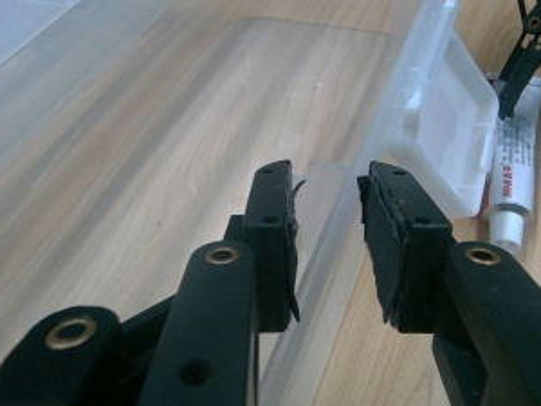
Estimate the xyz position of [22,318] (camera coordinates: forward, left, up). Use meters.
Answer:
(0.212, 0.127, -0.059)

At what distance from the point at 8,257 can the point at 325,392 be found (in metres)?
0.19

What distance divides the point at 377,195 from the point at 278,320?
38mm

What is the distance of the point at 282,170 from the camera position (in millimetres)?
115

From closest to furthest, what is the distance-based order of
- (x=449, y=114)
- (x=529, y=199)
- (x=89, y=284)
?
(x=449, y=114) < (x=529, y=199) < (x=89, y=284)

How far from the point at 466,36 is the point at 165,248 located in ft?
0.86

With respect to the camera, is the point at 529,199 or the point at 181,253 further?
the point at 181,253

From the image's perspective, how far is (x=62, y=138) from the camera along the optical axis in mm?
288

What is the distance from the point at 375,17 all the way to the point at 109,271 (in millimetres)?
275

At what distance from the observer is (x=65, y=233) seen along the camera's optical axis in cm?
23.9

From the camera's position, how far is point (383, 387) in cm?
16.2

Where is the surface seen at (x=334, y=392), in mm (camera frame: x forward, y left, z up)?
(164, -27, -81)

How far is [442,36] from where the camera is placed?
0.14 m

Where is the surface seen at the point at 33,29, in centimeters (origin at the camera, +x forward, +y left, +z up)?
(37.9, 21.9, 16.1)

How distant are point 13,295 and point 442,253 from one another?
227mm

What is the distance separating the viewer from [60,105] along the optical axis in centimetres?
31.1

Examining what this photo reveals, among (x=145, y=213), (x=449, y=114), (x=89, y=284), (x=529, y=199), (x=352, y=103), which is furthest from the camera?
(x=352, y=103)

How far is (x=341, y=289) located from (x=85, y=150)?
0.20 m

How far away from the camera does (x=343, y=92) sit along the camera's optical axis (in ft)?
0.88

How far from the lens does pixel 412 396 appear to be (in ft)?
0.52

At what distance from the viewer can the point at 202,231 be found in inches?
8.80

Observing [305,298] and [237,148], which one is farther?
[237,148]

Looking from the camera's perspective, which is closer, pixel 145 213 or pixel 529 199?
pixel 529 199
